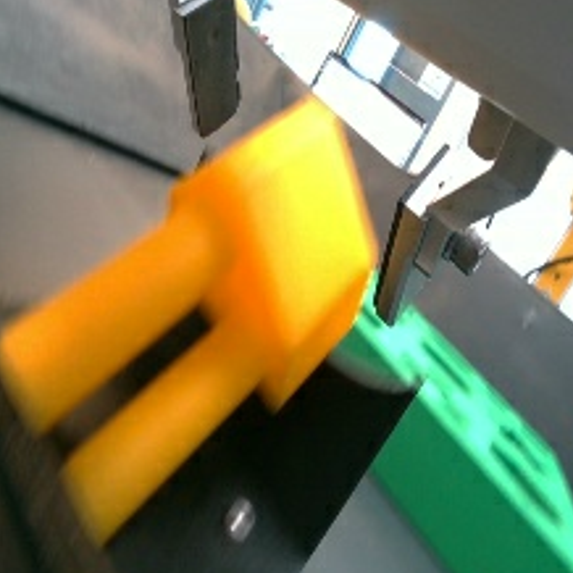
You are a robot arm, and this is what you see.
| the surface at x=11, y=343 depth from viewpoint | 0.087 m. |
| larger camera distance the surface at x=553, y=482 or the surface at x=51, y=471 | The surface at x=553, y=482. |
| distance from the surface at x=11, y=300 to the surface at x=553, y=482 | 0.362 m. |
